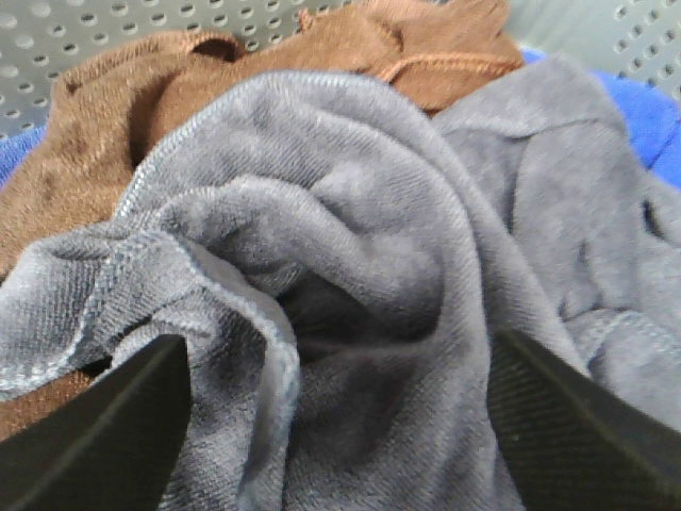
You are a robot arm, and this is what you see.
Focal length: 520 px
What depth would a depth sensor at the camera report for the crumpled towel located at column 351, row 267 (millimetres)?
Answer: 158 millimeters
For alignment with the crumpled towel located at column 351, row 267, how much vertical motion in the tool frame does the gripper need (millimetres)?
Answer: 6 millimeters up
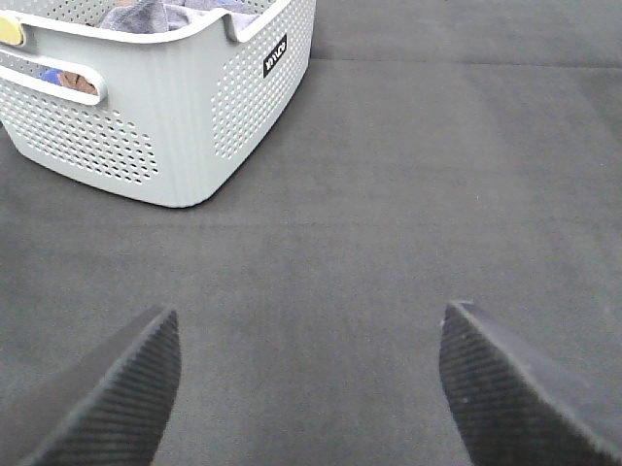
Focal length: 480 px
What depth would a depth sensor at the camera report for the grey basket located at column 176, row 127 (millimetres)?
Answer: 399 millimeters
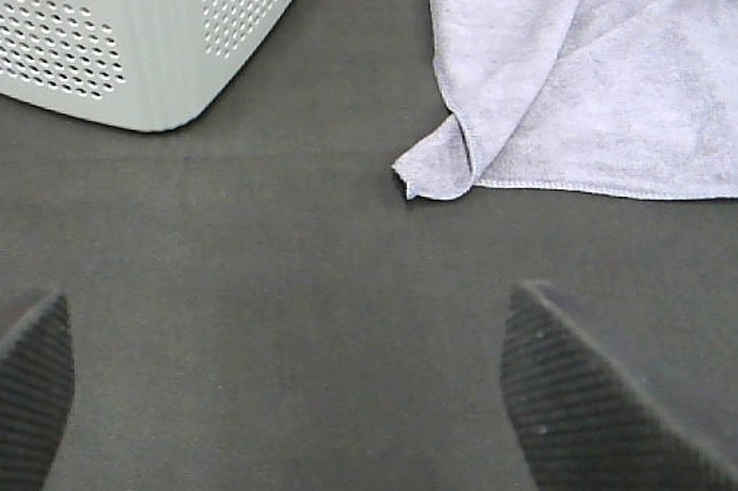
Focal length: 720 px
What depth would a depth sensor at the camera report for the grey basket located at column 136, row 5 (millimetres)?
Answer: 396 millimeters
